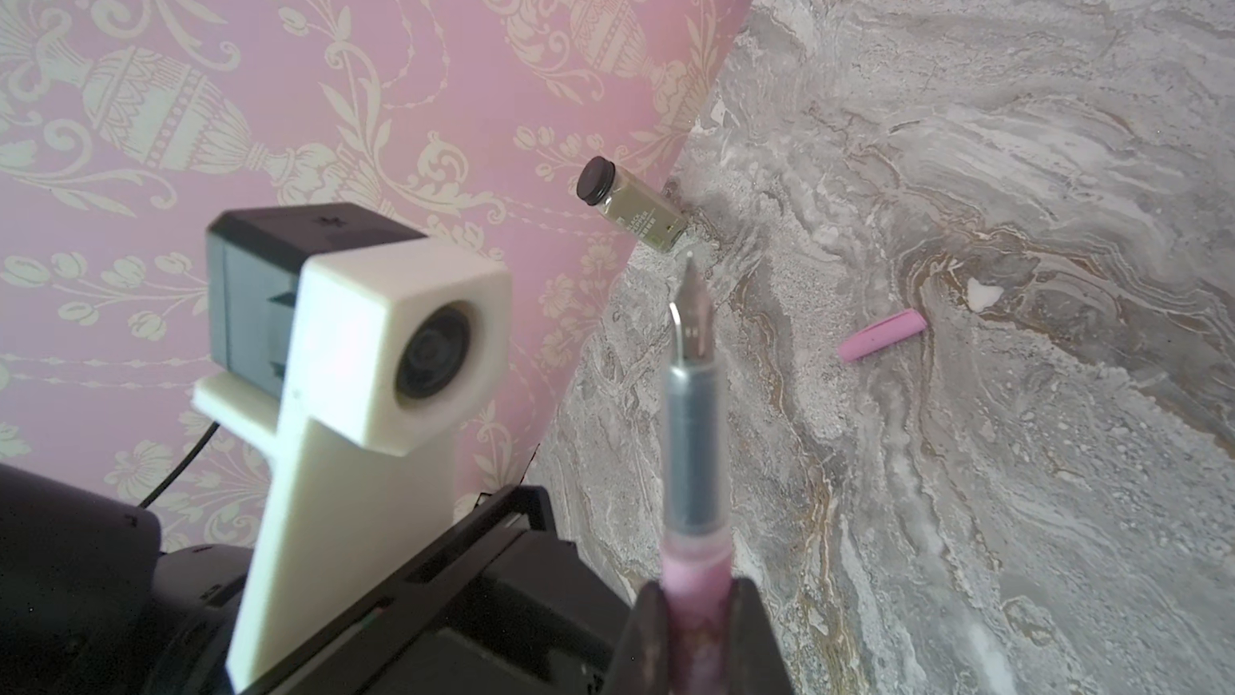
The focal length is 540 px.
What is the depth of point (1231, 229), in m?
0.249
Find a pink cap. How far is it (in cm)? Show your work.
Position in the image: (882, 335)
Endpoints: (837, 354), (923, 316)
Size in pixels = sqrt((923 - 837)^2 + (354 - 316)^2) = 94 px
Real size ≈ 5.8 cm
Distance from the camera = focal length * real size / size in pixels = 540 * 5.8 / 94 = 33.3 cm
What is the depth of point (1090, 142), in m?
0.306
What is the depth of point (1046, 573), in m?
0.253
